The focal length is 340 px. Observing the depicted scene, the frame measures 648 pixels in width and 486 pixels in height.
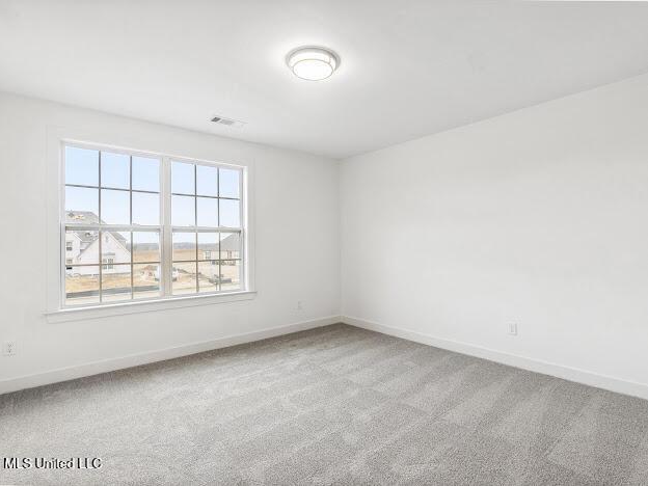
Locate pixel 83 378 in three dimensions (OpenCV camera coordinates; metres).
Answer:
(-2.26, 1.28, 3.23)

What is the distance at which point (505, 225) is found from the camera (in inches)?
141

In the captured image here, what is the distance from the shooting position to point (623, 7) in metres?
1.96

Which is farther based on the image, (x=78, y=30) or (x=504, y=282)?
(x=504, y=282)

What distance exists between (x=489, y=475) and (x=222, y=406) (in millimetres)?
1880

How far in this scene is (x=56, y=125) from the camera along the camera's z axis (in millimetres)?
3163

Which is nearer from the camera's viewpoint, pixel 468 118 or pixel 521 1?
pixel 521 1

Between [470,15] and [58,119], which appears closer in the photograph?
[470,15]

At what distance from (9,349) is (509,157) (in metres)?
5.00

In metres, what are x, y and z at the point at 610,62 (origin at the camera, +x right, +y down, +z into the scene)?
(2.14, -1.35, 2.56)

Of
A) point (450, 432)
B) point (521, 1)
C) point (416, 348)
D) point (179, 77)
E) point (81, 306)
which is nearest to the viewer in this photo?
point (521, 1)

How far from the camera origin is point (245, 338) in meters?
4.36

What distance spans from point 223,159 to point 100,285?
1939 millimetres

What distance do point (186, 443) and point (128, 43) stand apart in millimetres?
2626

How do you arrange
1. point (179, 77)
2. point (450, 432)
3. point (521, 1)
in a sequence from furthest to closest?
point (179, 77), point (450, 432), point (521, 1)

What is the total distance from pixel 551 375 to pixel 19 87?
17.5ft

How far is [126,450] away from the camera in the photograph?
2114 mm

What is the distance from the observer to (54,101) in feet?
10.3

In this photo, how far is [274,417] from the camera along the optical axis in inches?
98.4

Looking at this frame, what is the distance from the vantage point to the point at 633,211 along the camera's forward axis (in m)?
2.80

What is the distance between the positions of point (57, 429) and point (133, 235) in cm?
190

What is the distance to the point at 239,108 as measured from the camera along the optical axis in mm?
3358

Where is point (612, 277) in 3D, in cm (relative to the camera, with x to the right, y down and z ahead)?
(245, 29, 290)
